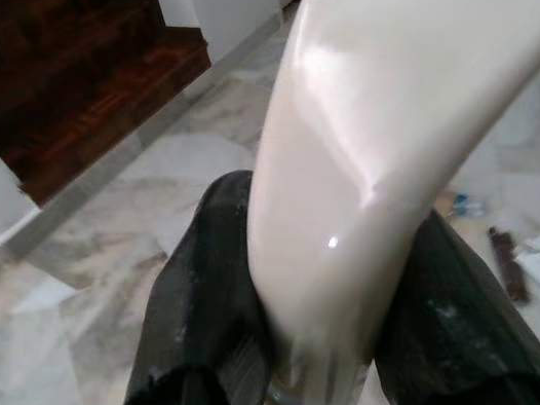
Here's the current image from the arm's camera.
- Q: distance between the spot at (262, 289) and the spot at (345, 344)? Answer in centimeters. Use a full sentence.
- Going straight from the spot at (262, 289) to the spot at (345, 344) covers 1.5 cm.
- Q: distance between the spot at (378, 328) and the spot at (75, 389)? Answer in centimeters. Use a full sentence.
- Going straight from the spot at (378, 328) to the spot at (75, 389) covers 102.5 cm.
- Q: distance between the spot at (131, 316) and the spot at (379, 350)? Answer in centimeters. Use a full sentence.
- Going straight from the spot at (131, 316) to the spot at (379, 350) covers 102.8 cm.
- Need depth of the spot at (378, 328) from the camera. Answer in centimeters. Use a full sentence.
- From the viewpoint of this photo, the spot at (378, 328) is 6.6 cm away.
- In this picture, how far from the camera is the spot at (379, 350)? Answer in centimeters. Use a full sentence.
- The distance from the camera to the spot at (379, 350) comes out to 7.3 cm.
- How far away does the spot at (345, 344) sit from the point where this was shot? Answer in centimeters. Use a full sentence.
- From the viewpoint of this photo, the spot at (345, 344) is 6.4 cm away.
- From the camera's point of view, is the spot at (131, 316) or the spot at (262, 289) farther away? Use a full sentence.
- Of the spot at (262, 289) and the spot at (131, 316), the one with the larger depth is the spot at (131, 316).
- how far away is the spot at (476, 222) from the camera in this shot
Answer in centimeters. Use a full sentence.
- The distance from the camera to the spot at (476, 222) is 100.3 cm.
